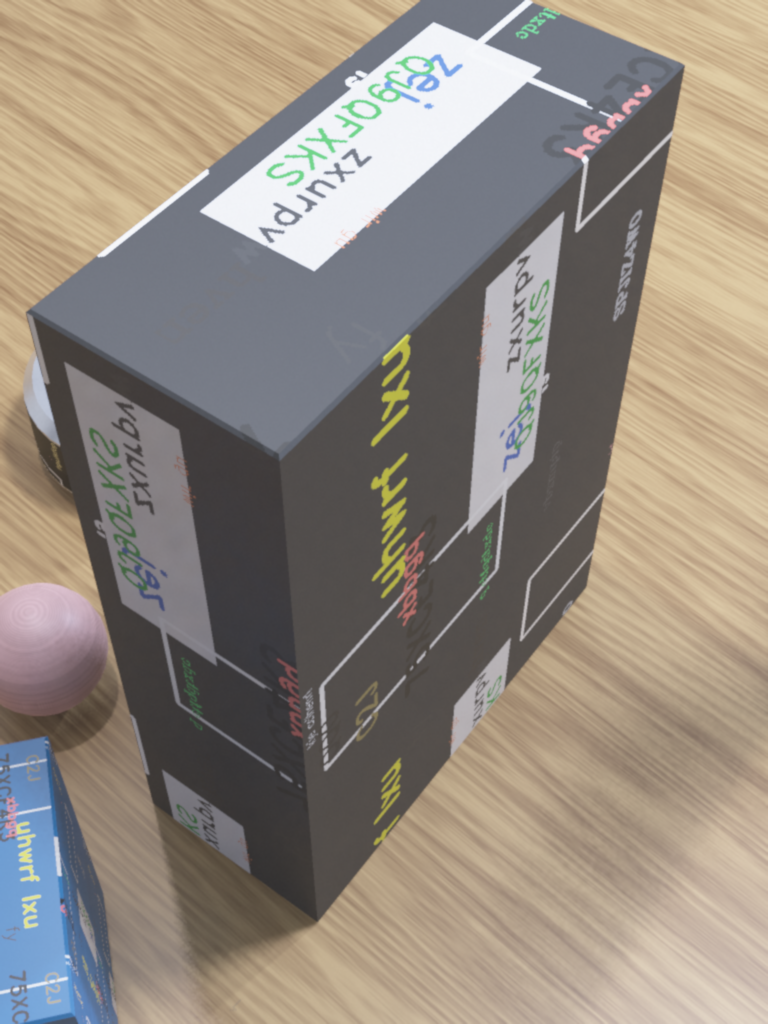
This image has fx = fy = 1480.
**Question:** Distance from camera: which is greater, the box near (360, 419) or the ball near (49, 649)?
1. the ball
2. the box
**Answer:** 1

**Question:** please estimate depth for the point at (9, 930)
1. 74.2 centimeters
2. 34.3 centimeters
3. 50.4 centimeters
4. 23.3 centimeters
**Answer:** 2

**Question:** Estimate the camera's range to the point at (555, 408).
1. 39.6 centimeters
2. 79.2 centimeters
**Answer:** 1

